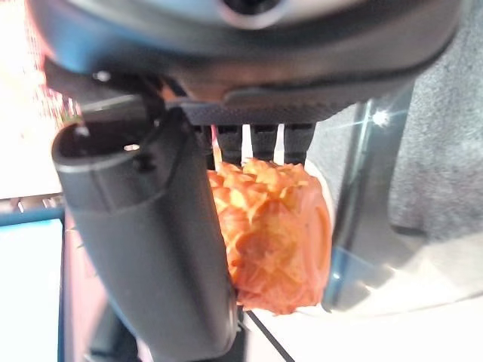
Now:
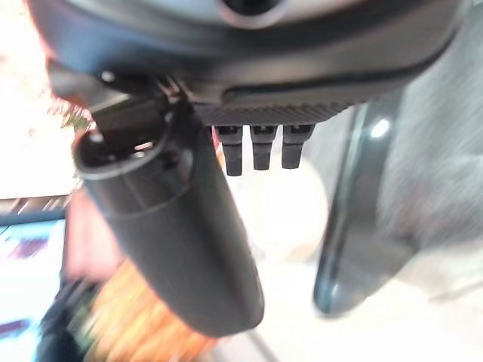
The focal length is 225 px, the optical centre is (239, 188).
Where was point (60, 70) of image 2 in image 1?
on the gripper
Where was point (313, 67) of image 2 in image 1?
on the gripper
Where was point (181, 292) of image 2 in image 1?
on the gripper
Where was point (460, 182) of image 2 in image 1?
out of view
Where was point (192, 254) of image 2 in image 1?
on the gripper
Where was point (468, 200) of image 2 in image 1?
out of view
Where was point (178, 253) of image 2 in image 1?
on the gripper
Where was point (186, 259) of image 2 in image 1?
on the gripper
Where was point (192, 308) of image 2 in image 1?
on the gripper
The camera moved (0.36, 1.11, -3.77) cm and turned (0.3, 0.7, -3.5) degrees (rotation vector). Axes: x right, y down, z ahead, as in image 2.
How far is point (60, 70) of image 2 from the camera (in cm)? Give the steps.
In image 1: it moves with the camera, so can't triangulate
Depth ≈ 4.6 cm
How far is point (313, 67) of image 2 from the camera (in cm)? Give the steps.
In image 1: it moves with the camera, so can't triangulate
Depth ≈ 4.8 cm
